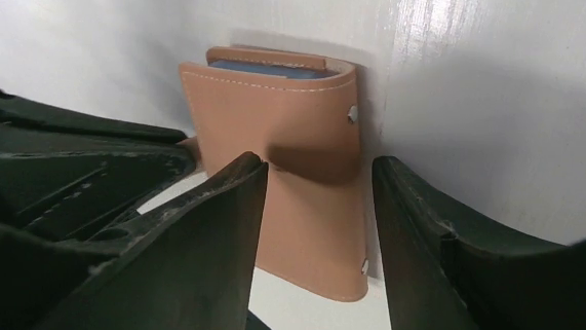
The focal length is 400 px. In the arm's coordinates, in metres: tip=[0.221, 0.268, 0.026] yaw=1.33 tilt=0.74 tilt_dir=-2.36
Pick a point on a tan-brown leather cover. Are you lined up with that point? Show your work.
Tan-brown leather cover: at (295, 122)
Spot straight below the gripper: (319, 164)
Offset right in the image: about -0.007 m
Offset up in the image: about 0.018 m
Image right, in the arm's axes = (cos(yaw), sin(yaw)) = (cos(1.33), sin(1.33)) = (0.238, 0.971)
Image up, in the arm's axes = (-sin(yaw), cos(yaw)) = (-0.971, 0.238)
Move = offset right * image right + offset up * image up = -0.007 * (0.238, 0.971) + 0.018 * (-0.971, 0.238) = (-0.019, -0.003) m
Target = tip + move = (0.221, 0.268) + (-0.019, -0.003) = (0.202, 0.265) m
Length of the move = sqrt((-0.019)^2 + (-0.003)^2) = 0.019 m
Lined up (within 0.02 m)? 0.019 < 0.02, so yes
